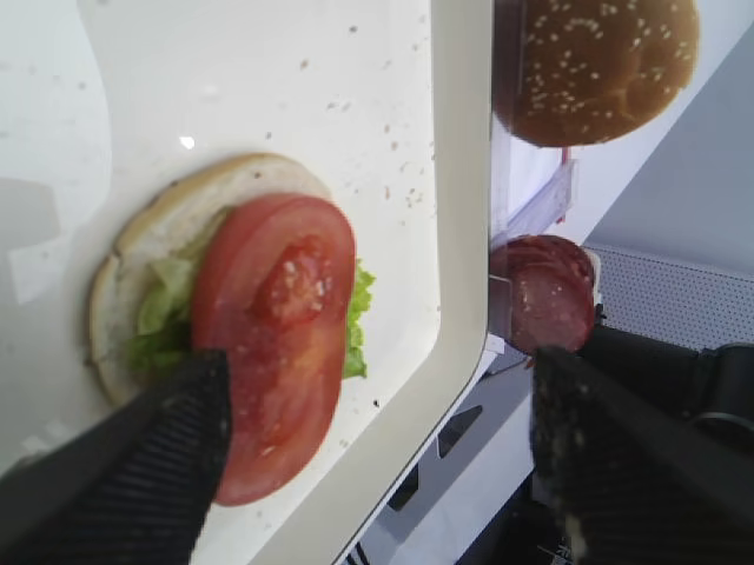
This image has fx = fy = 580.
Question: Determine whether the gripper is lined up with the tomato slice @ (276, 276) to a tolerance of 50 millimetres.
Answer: yes

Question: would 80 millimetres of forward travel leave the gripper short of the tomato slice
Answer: no

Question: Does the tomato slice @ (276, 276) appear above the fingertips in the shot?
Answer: yes

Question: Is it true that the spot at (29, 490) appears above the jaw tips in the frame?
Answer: no

